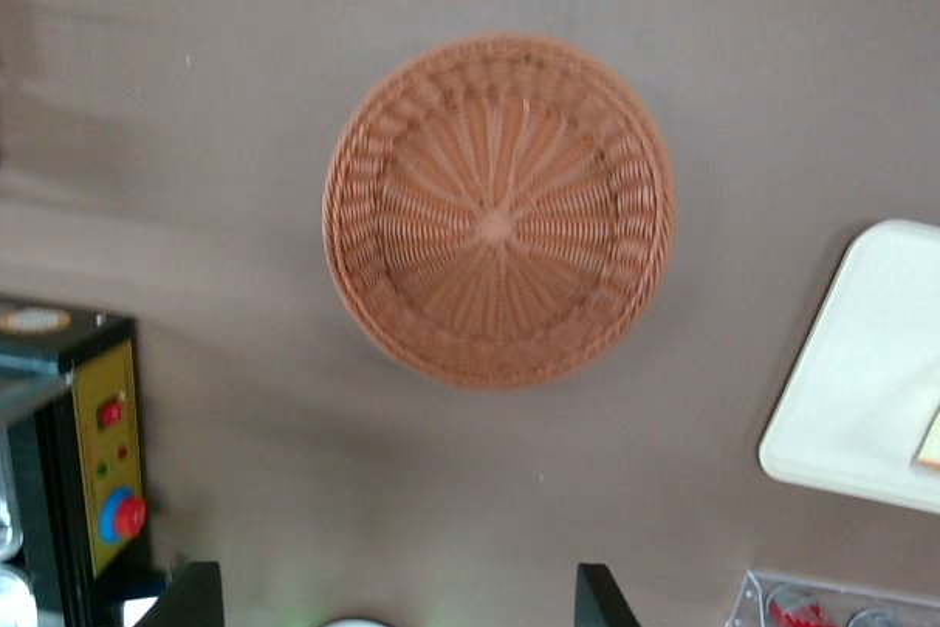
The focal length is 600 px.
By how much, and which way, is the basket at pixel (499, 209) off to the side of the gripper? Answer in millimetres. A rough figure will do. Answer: Best guess: 60 millimeters to the right.
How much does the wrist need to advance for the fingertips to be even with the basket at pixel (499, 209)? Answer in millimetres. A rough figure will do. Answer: Around 406 millimeters forward.
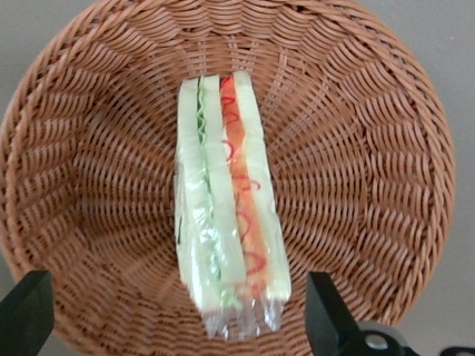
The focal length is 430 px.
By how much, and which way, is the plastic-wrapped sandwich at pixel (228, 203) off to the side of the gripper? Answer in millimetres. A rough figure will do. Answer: Best guess: 20 millimeters to the right.
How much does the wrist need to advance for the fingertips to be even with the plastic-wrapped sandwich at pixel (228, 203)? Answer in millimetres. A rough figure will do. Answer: Around 62 millimeters forward.
